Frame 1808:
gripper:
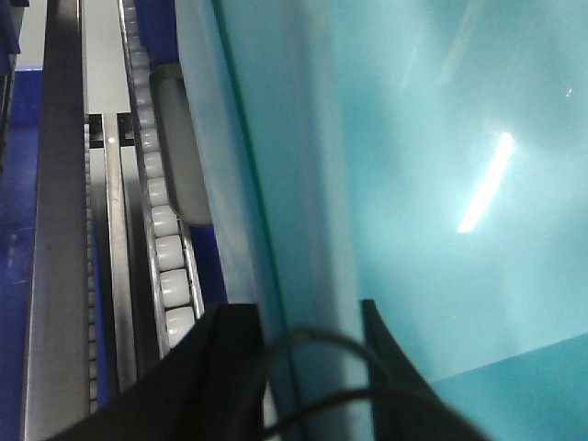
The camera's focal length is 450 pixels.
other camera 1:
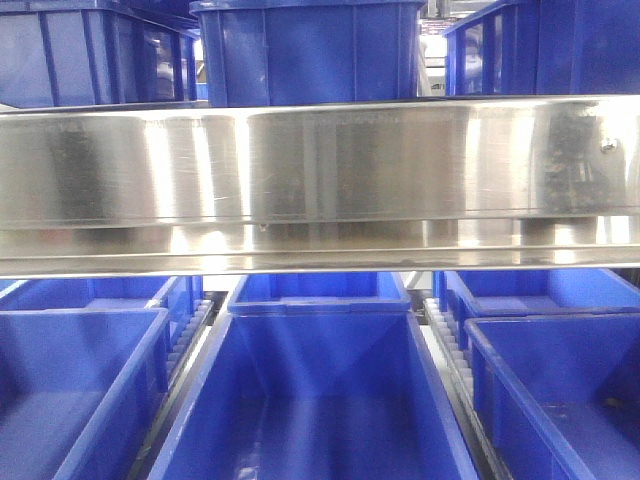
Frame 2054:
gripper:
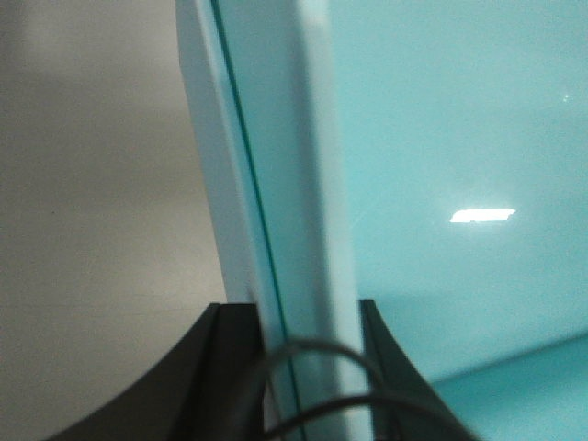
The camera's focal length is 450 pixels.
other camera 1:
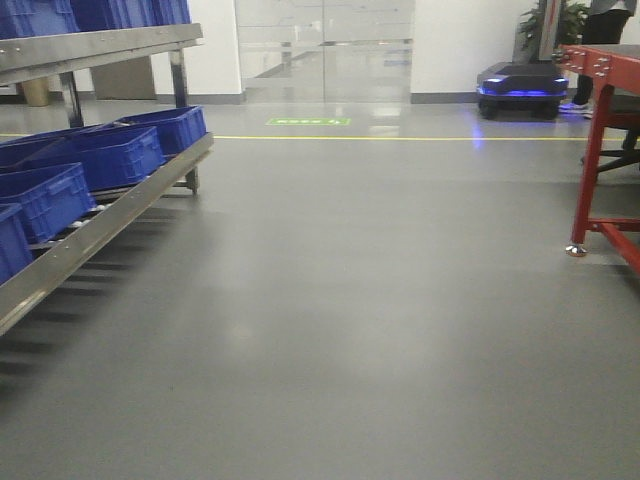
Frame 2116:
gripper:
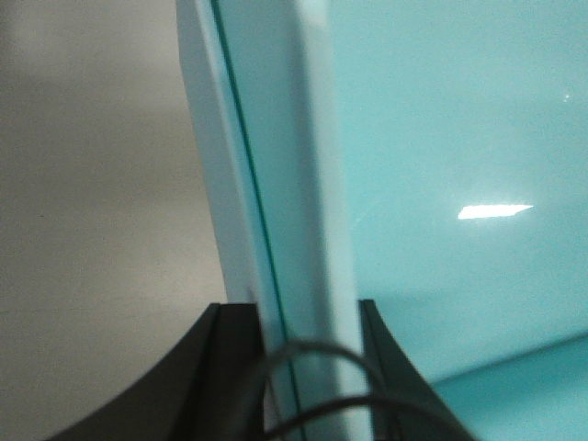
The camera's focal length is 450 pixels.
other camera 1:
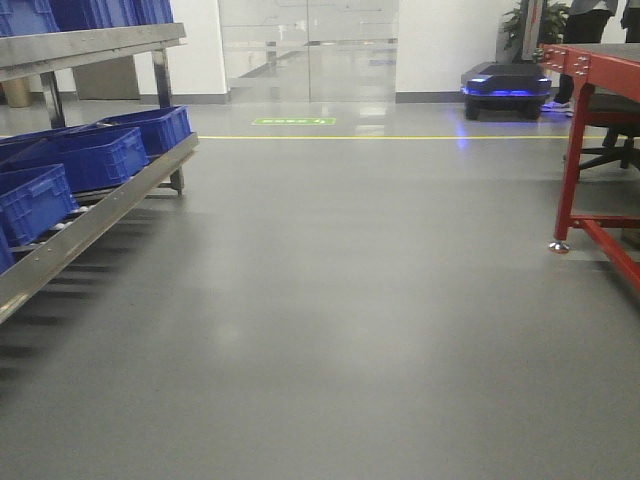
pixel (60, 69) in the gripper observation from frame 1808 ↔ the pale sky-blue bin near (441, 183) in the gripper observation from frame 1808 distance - 45cm
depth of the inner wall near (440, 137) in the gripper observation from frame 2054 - 17cm
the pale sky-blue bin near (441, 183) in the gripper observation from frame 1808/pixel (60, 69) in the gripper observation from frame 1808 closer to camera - The pale sky-blue bin near (441, 183) in the gripper observation from frame 1808
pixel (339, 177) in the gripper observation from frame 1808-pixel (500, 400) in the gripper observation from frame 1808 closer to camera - Pixel (339, 177) in the gripper observation from frame 1808
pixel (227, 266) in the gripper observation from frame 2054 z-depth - 21cm
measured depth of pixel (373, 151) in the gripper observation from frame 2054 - 16cm
